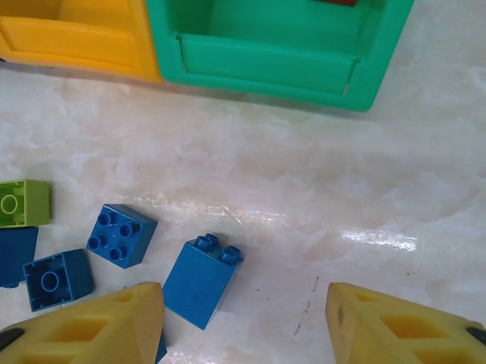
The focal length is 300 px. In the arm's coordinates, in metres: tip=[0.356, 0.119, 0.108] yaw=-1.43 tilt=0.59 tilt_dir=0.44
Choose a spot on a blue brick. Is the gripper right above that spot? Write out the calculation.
Blue brick: at (122, 233)
Spot straight below the gripper: (274, 257)
Offset right in the picture ≈ -0.092 m
Offset up in the picture ≈ 0.016 m
Picture right, in the arm's axes = (cos(yaw), sin(yaw)) = (cos(-1.43), sin(-1.43)) = (0.140, -0.990)
Picture up, in the arm's axes = (-sin(yaw), cos(yaw)) = (0.990, 0.140)
Move = offset right · picture right + offset up · picture up = -0.092 · (0.140, -0.990) + 0.016 · (0.990, 0.140) = (0.003, 0.093) m
New position = tip + move = (0.356, 0.119) + (0.003, 0.093) = (0.359, 0.212) m
Length of the move = √(0.003² + 0.093²) = 0.093 m
Lined up (within 0.02 m)? 0.093 ≥ 0.02, so no
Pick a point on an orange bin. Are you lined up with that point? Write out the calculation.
Orange bin: at (103, 36)
Spot straight below the gripper: (274, 257)
Offset right in the picture ≈ -0.092 m
Offset up in the picture ≈ 0.130 m
Picture right, in the arm's axes = (cos(yaw), sin(yaw)) = (cos(-1.43), sin(-1.43)) = (0.140, -0.990)
Picture up, in the arm's axes = (-sin(yaw), cos(yaw)) = (0.990, 0.140)
Move = offset right · picture right + offset up · picture up = -0.092 · (0.140, -0.990) + 0.130 · (0.990, 0.140) = (0.116, 0.109) m
New position = tip + move = (0.356, 0.119) + (0.116, 0.109) = (0.472, 0.228) m
Length of the move = √(0.116² + 0.109²) = 0.159 m
Lined up (within 0.02 m)? 0.159 ≥ 0.02, so no
